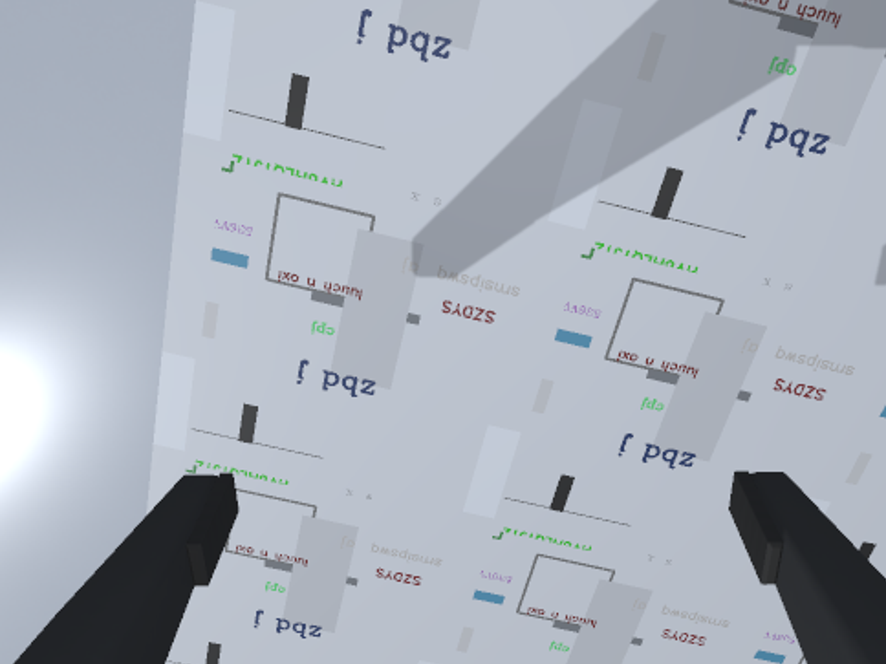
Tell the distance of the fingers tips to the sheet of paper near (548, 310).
About 39 mm
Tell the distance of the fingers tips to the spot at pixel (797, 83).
About 80 mm
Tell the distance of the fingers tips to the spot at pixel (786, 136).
About 75 mm
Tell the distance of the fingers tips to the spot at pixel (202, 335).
About 64 mm
